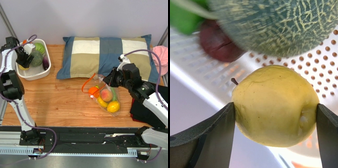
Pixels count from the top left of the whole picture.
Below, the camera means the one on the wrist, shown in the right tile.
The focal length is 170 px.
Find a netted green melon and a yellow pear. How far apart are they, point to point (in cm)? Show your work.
Netted green melon: at (277, 19), depth ≈ 11.4 cm
Yellow pear: at (273, 89), depth ≈ 12.5 cm
Difference across the image ≈ 4.8 cm
Depth difference = 12.5 - 11.4 = 1.1 cm
Distance = sqrt(difference across the image^2 + depth difference^2) = sqrt(4.8^2 + 1.1^2) = 4.9 cm
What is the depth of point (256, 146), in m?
0.307
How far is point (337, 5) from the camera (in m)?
0.124
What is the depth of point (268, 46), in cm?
13.6
